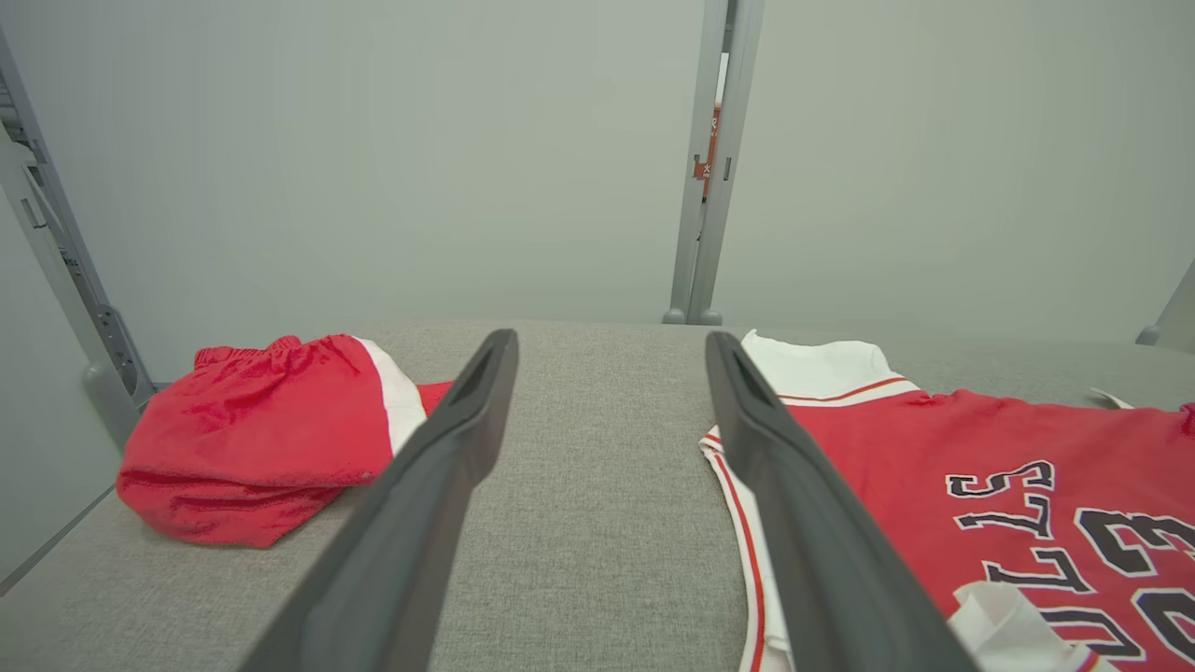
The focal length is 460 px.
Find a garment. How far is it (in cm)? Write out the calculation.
Location: (284, 423)
Edges: (169, 535), (361, 339)
Size in pixels = sqrt((361 - 169)^2 + (535 - 339)^2) = 274 px
Real size: about 16.3 cm
Depth = focal length * real size / size in pixels = 460 * 16.3 / 274 = 27.4 cm
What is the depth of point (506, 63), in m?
0.62
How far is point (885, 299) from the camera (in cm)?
81.4
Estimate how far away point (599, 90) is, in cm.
64.3
